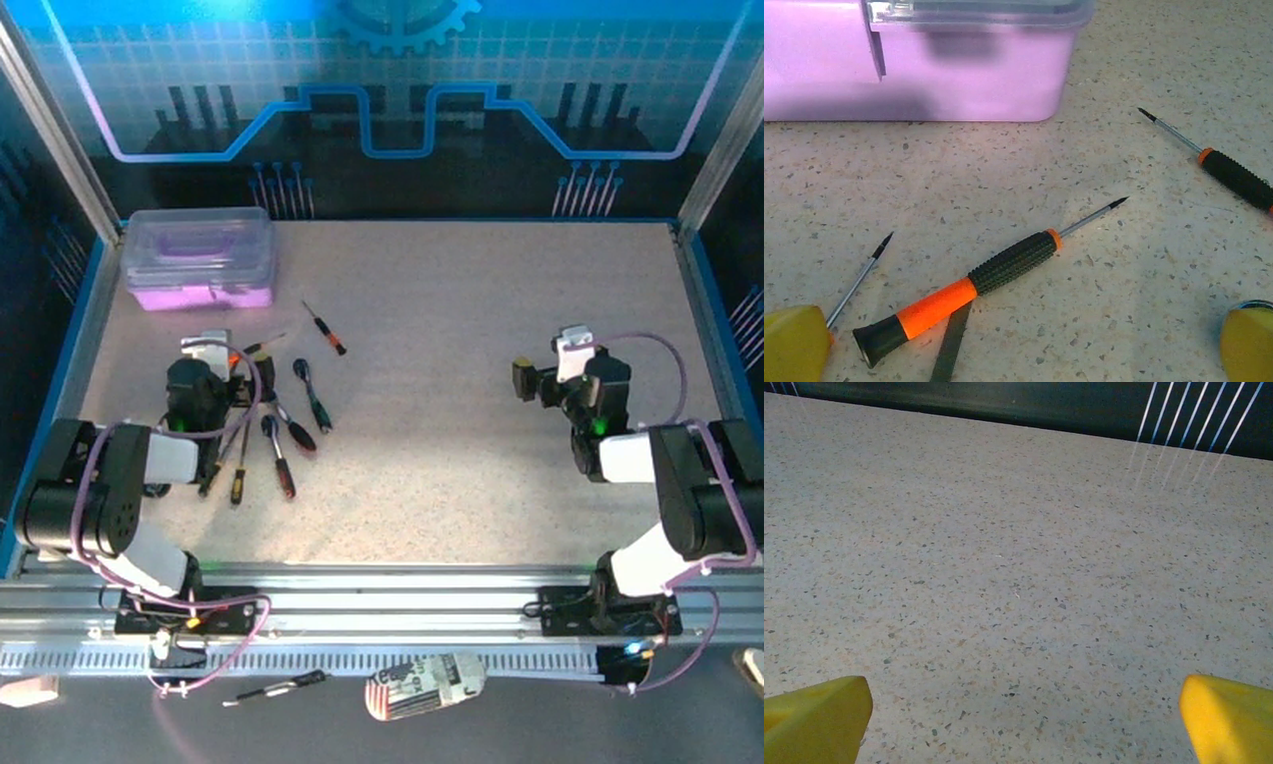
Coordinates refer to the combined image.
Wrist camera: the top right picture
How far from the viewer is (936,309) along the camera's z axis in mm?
157

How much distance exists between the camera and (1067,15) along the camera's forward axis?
19.1 cm

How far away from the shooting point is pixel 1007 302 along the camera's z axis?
0.172 m

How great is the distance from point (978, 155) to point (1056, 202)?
53 millimetres

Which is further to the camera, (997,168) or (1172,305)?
(997,168)

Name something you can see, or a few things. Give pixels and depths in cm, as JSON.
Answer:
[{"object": "tool kit", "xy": [885, 42], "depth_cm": 19.0}, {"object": "dark flat strip", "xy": [946, 358], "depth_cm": 15.4}]

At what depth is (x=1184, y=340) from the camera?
0.167 meters

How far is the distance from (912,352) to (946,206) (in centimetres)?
7.2

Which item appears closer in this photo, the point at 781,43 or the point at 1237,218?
the point at 781,43

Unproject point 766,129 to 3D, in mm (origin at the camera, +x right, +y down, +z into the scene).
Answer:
(-148, -36, 228)

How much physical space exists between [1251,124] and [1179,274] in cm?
14.0

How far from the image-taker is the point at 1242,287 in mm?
185

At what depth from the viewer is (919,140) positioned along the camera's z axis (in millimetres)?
232

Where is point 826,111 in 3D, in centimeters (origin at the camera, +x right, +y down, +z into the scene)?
(-11.1, -4.6, 22.6)

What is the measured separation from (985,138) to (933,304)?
0.363 ft

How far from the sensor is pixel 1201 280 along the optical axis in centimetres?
18.6

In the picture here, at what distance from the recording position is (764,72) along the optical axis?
0.196 meters

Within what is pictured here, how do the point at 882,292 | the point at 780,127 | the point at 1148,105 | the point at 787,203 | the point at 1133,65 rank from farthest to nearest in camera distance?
the point at 1133,65
the point at 1148,105
the point at 780,127
the point at 787,203
the point at 882,292
